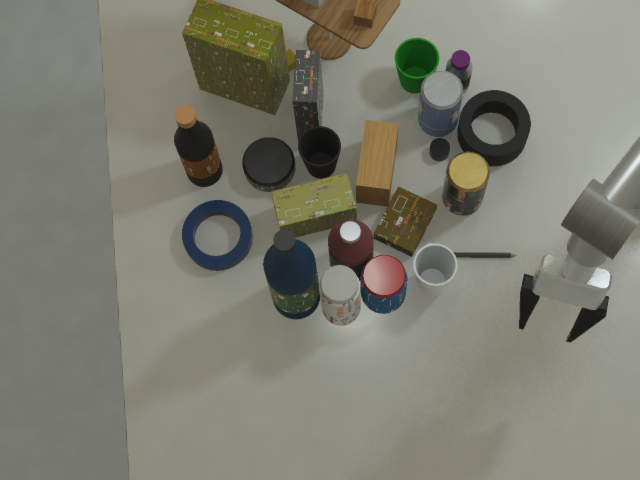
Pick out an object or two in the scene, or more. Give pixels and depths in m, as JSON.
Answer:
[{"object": "jar", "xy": [340, 295], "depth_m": 1.776}, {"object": "cup", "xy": [320, 151], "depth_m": 1.994}]

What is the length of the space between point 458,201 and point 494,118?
0.194 m

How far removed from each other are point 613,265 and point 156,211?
739 millimetres

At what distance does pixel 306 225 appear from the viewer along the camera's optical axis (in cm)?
191.4

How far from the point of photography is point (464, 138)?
1948 mm

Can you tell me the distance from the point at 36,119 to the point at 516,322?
152.5 centimetres

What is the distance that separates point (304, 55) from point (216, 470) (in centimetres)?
64.9

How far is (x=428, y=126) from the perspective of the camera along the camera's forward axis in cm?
196.7

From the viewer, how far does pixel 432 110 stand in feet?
6.238

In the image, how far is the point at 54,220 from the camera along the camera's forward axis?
2.895 m

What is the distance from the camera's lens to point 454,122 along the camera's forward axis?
6.447ft

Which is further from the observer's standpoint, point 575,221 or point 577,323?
point 577,323

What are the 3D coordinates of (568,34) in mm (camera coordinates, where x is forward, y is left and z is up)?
(2048, -419, 346)

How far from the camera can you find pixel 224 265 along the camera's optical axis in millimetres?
1924

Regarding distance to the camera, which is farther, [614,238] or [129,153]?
[129,153]

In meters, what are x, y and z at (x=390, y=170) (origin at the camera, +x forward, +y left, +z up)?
(1.898, -0.110, 0.109)

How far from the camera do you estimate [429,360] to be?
74.48 inches

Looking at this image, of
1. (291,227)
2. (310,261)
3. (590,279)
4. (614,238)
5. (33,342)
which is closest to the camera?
(614,238)
